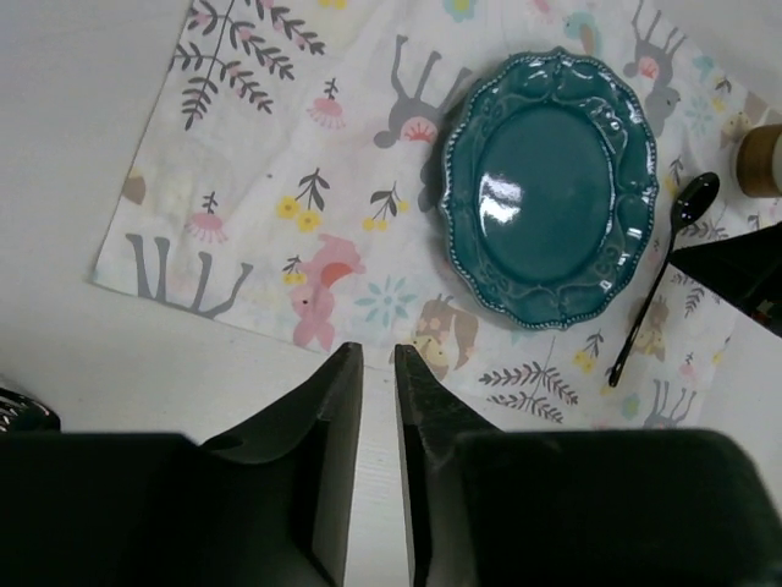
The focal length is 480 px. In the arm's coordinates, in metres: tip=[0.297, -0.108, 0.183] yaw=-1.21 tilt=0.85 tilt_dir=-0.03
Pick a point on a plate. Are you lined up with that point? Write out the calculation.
Plate: pixel (550, 158)
Where the gripper would land if lowered vertically: (279, 296)
Gap right in the image ≈ 0.203 m
Gap up in the image ≈ 0.096 m
Image right, in the arm's axes = (cos(yaw), sin(yaw)) = (cos(-1.21), sin(-1.21)) = (0.353, -0.936)
Image up, in the arm's axes = (-sin(yaw), cos(yaw)) = (0.936, 0.353)
Move = gap right · image right + gap up · image up = 0.203 · (0.353, -0.936) + 0.096 · (0.936, 0.353) = (0.162, -0.156) m
New position = tip + move = (0.297, -0.108) + (0.162, -0.156) = (0.459, -0.264) m
Length of the move = √(0.162² + (-0.156)²) = 0.225 m
Lined up (within 0.02 m)? 0.225 ≥ 0.02, so no
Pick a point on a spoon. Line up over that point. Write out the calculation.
Spoon: pixel (701, 190)
Where the gripper would land if lowered vertically: (279, 296)
Gap right in the image ≈ 0.367 m
Gap up in the image ≈ 0.077 m
Image right, in the arm's axes = (cos(yaw), sin(yaw)) = (cos(-1.21), sin(-1.21)) = (0.353, -0.936)
Image up, in the arm's axes = (-sin(yaw), cos(yaw)) = (0.936, 0.353)
Move = gap right · image right + gap up · image up = 0.367 · (0.353, -0.936) + 0.077 · (0.936, 0.353) = (0.202, -0.316) m
New position = tip + move = (0.297, -0.108) + (0.202, -0.316) = (0.499, -0.424) m
Length of the move = √(0.202² + (-0.316)²) = 0.375 m
Already lined up (within 0.02 m)? 0.375 ≥ 0.02, so no
